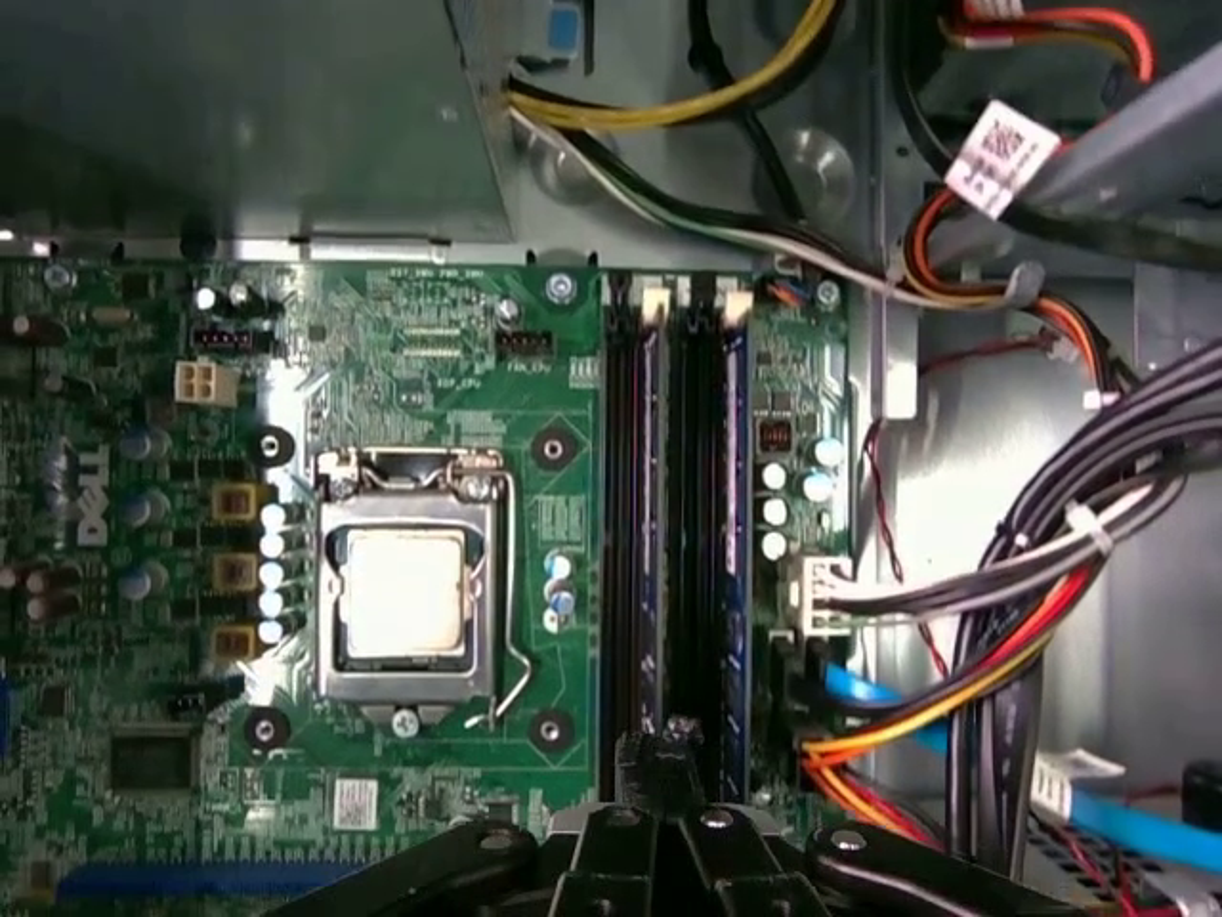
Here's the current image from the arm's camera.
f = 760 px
Does the silver processor socket at (409, 591) fit in 11 centimeters of space side to side?
A. No B. Yes

B.

What's the distance to the green motherboard at (440, 363) from the camera position?
A. 20.3 centimeters B. 14.1 centimeters

A.

